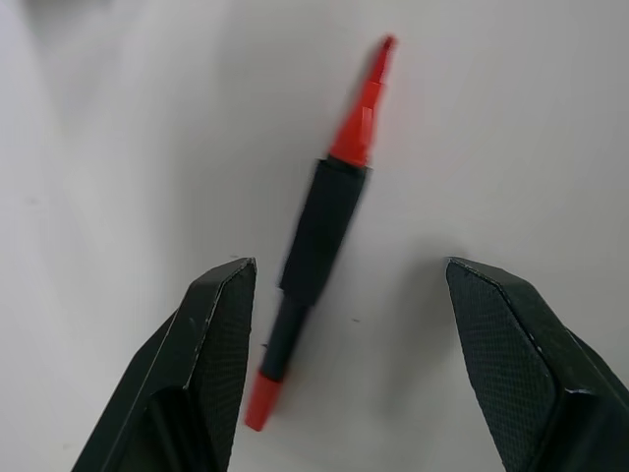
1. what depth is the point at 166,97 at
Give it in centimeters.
Its depth is about 11.3 centimeters.
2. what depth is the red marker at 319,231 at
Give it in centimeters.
Its depth is about 10.3 centimeters.
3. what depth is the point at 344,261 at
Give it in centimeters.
Its depth is about 10.9 centimeters.
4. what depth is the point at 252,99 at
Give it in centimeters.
Its depth is about 10.3 centimeters.
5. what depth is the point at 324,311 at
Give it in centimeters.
Its depth is about 11.7 centimeters.
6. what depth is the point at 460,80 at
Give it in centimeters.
Its depth is about 8.3 centimeters.
